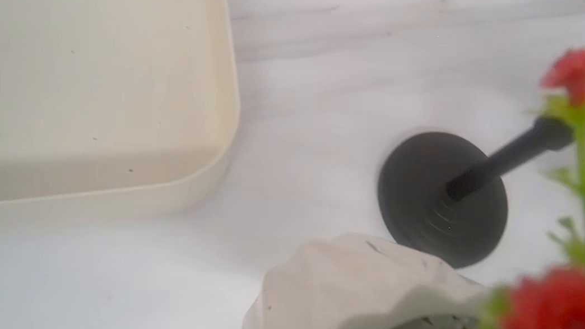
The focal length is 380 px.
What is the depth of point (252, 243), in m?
0.287
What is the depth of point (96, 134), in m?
0.287
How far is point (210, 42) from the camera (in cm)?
32.5
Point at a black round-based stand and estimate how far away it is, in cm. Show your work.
Pixel: (454, 228)
Endpoints: (381, 169), (505, 223)
Size in pixels = sqrt((505 - 381)**2 + (223 - 169)**2) = 135 px
Physical size ~ 11.2 cm
Depth = focal length * physical size / size in pixels = 380 * 11.2 / 135 = 31.5 cm
